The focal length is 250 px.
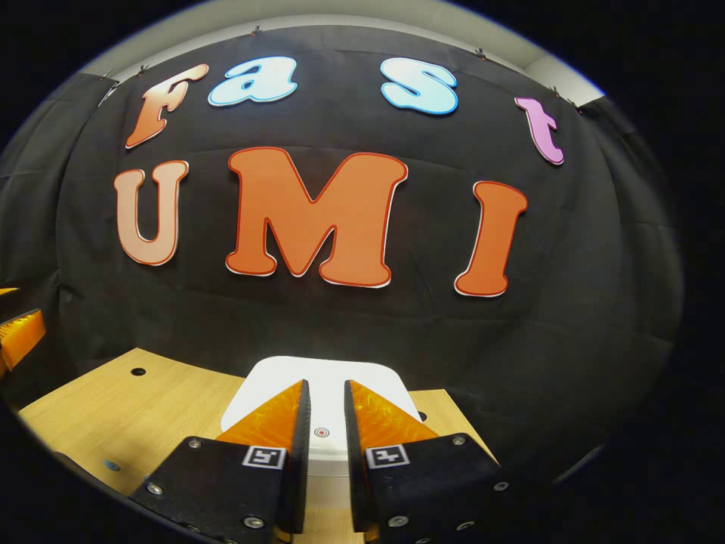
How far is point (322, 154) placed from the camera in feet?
1.38

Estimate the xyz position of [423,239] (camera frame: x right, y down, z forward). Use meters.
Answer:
(0.126, -0.074, 0.482)

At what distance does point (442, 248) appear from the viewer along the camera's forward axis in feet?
1.61

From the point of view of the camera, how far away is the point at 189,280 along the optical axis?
1.487ft

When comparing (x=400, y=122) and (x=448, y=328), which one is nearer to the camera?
(x=400, y=122)

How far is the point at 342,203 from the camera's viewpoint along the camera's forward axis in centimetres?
44.2

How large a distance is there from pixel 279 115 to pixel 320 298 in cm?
46.5

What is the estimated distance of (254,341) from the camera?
518 mm

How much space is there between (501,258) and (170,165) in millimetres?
815

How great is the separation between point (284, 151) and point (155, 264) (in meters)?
0.43

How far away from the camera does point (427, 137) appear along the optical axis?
434mm

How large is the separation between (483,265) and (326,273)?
0.35 meters

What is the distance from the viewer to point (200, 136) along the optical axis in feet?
1.24

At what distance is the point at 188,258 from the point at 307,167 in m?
0.35

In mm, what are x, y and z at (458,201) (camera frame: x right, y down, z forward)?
(210, -169, 470)

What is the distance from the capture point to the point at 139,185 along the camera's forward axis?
36.6 centimetres

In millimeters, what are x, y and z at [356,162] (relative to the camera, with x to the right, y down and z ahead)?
(-3, -241, 429)

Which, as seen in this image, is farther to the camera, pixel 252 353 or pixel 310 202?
pixel 252 353

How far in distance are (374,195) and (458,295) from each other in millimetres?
310

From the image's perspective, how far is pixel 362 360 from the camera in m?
0.56
